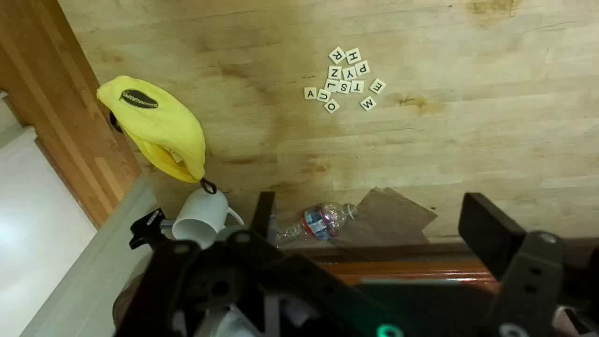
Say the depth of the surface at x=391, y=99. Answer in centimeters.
53.3 centimeters
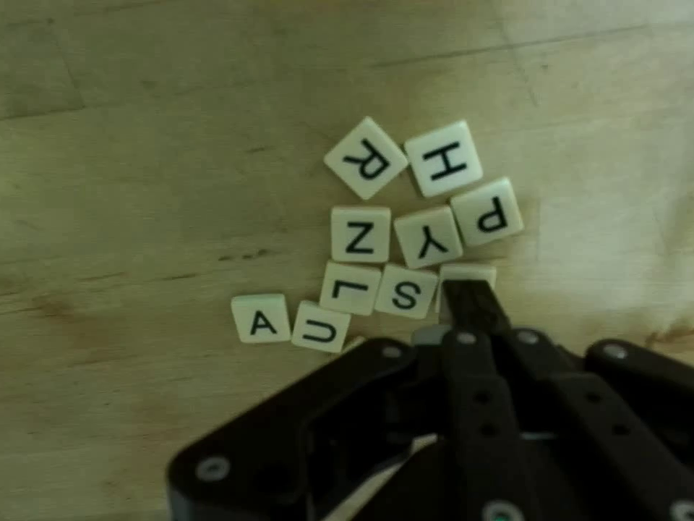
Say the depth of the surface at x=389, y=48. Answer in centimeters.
14.3 centimeters
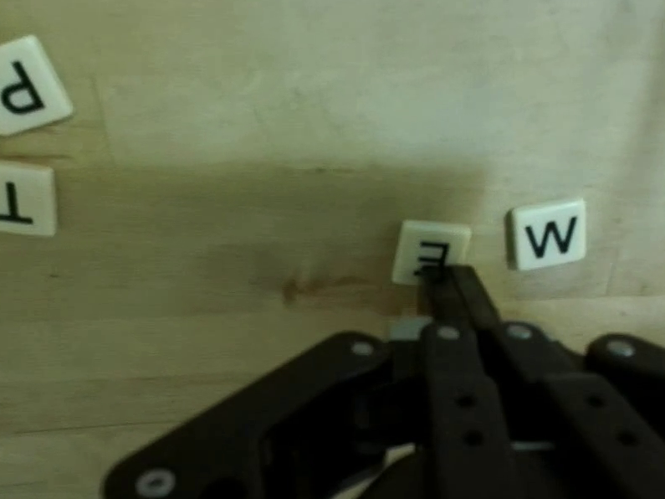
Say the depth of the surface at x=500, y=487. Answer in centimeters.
7.6 centimeters
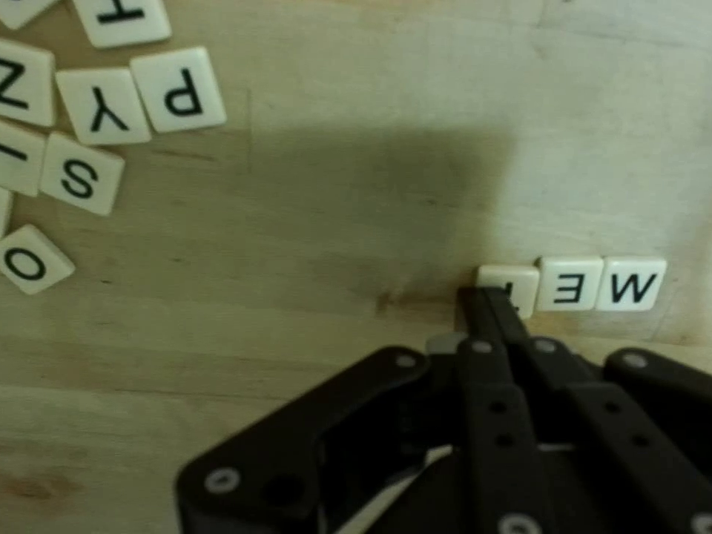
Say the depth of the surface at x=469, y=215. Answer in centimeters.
15.7 centimeters
